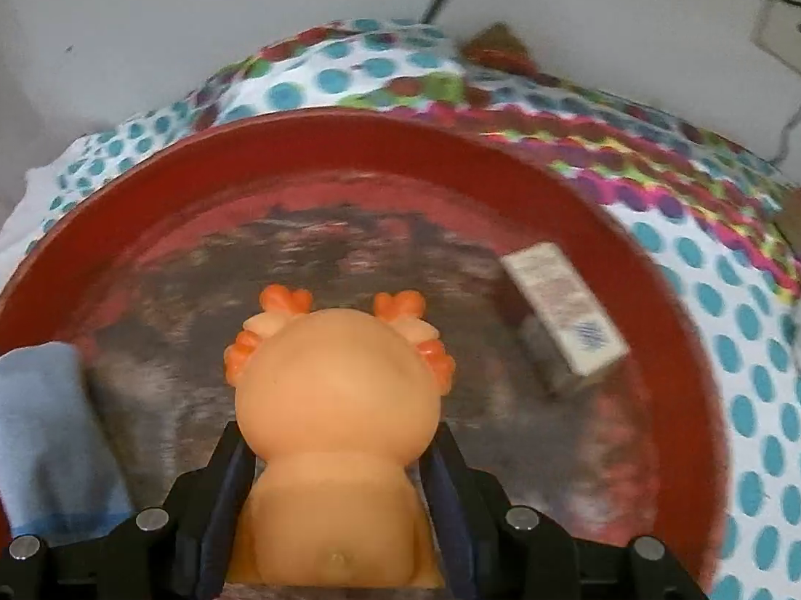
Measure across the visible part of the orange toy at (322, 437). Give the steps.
Actual size ≈ 4.4 cm
Edge pixels: (242, 434), (431, 442)
Apparent size = √((431 - 242)² + (442 - 434)²) = 189 px
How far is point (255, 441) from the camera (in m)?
0.099
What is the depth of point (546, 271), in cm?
17.8
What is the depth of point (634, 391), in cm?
17.7
